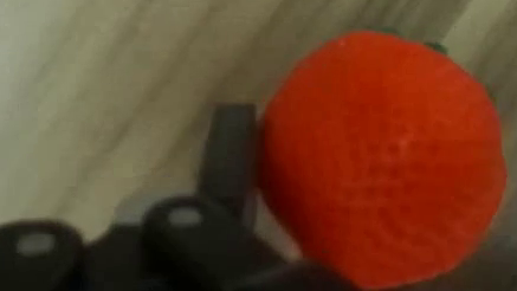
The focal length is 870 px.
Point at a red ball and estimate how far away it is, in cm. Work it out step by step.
Position in the image: (381, 160)
Edge pixels: (274, 95), (490, 224)
Span in the image = sqrt((490 - 274)^2 + (224 - 95)^2) = 252 px
Physical span ≈ 4.4 cm
Distance from the camera = focal length * physical span / span in the image = 870 * 4.4 / 252 = 15.2 cm
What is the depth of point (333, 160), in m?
0.140
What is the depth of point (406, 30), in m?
0.180
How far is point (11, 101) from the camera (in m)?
0.169
